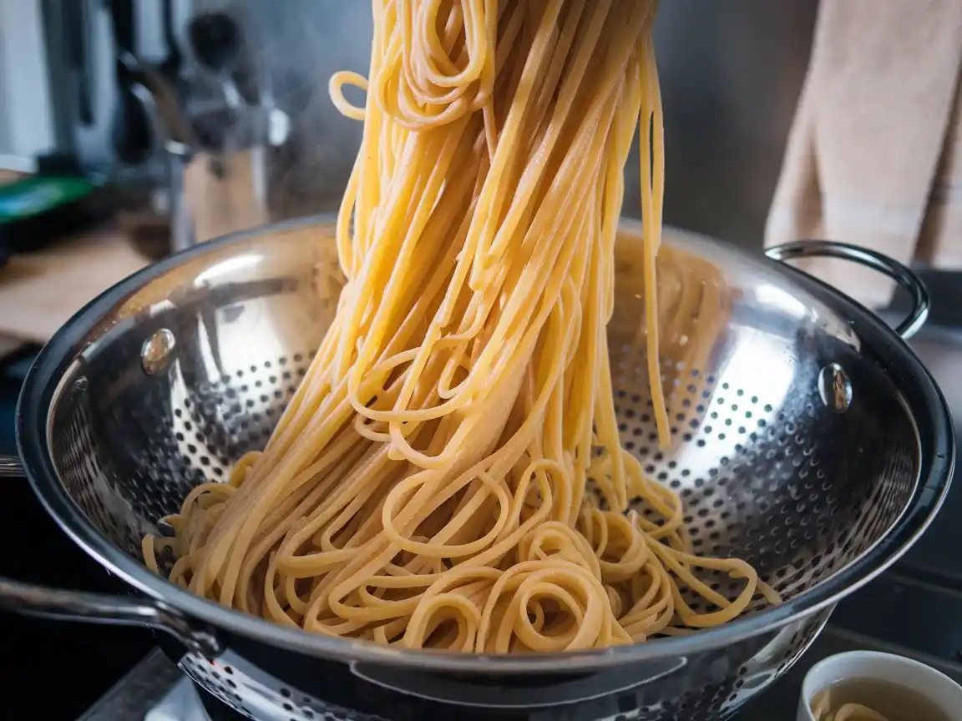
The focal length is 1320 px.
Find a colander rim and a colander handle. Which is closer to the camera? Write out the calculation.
Colander rim: pixel (434, 658), depth ≈ 34.3 cm
Colander handle: pixel (867, 261), depth ≈ 50.6 cm
Comparison: 34.3 < 50.6
Closer: colander rim
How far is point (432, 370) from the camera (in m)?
0.450
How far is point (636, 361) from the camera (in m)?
0.540
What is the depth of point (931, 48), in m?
0.548
